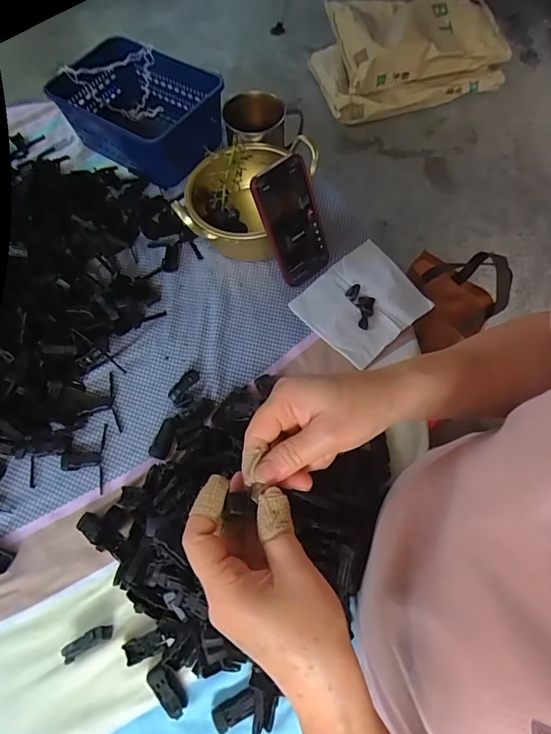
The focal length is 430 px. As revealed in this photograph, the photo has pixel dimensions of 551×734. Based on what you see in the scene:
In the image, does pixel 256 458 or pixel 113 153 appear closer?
pixel 256 458

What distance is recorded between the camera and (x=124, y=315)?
56.9 centimetres

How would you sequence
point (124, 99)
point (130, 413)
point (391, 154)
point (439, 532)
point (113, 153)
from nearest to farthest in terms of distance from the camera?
point (439, 532) < point (130, 413) < point (113, 153) < point (124, 99) < point (391, 154)

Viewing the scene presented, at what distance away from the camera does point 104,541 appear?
1.507 feet

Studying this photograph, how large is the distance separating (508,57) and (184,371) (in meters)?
2.42

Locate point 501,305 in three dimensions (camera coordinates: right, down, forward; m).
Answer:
(0.431, -0.118, 0.827)

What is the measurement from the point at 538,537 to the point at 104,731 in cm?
45.3

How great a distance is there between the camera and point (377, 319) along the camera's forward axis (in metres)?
0.58

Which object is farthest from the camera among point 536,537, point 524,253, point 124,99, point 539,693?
point 524,253

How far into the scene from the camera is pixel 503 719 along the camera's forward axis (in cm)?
16.2

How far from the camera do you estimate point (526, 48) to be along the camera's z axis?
2114mm

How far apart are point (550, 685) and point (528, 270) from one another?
1.71 metres

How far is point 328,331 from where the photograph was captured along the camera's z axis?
0.57m

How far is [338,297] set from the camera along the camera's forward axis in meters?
0.60

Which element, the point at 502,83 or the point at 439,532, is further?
the point at 502,83

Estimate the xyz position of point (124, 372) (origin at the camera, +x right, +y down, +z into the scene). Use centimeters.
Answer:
(-19.9, 0.8, 56.6)

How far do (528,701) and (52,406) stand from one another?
530 mm

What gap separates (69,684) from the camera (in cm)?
43.0

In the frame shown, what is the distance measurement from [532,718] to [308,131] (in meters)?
1.86

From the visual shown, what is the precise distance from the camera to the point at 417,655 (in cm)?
22.8

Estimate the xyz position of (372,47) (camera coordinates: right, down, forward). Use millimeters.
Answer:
(425, -1412, 1887)

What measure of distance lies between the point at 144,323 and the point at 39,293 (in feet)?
0.46
